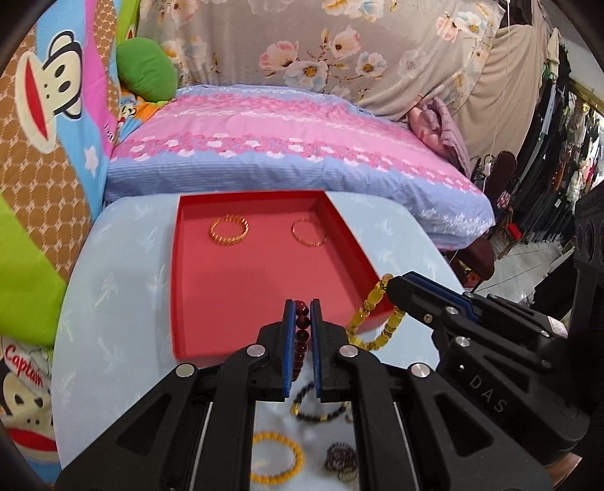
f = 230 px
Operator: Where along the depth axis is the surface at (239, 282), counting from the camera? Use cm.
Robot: ~29.1 cm
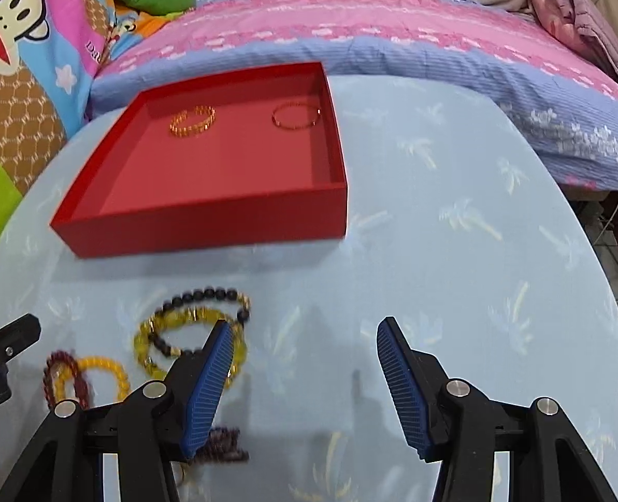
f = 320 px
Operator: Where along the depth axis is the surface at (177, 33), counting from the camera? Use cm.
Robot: ~57.7 cm
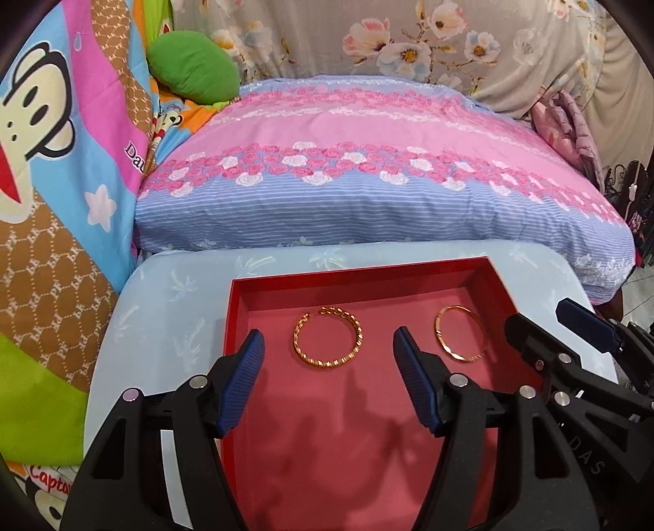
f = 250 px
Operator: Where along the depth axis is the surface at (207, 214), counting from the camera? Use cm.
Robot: ~30.0 cm
